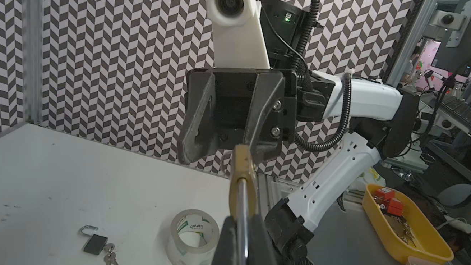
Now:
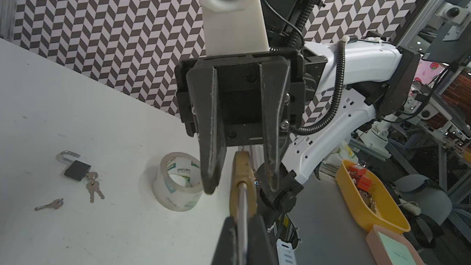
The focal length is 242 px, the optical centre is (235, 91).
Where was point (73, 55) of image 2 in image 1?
[93, 125]
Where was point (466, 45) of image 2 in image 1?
[466, 52]
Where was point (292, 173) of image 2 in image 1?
[300, 219]
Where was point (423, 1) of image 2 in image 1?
[414, 13]
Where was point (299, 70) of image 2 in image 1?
moved
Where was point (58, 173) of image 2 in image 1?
[78, 250]
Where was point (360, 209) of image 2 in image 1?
[391, 240]
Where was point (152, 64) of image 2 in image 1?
[161, 122]
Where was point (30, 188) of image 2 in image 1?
out of view
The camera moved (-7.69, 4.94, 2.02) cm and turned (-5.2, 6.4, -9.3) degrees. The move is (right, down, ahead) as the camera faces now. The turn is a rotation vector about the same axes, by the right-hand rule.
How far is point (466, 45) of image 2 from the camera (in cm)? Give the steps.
Match in image 1: (466, 52)
Lens distortion: small
Without the rotation = (466, 52) rotated by (5.2, -6.4, 9.3) degrees = (426, 67)
Parallax in x = 426 - 466 = -40 px
Pixels from centre = 426 - 235 = 191 px
Depth = (focal length · move right - pixels from centre · move ahead) / parallax = (242 · (-7.69) - 191 · 2.02) / (-40) = (-1860.98 - 385.82) / (-40) = -2246.8 / (-40) = 56.2 cm
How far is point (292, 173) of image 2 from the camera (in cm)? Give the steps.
Match in image 1: (300, 219)
Lens distortion: small, but non-square pixels can throw off triangulation
Depth ≈ 45.0 cm
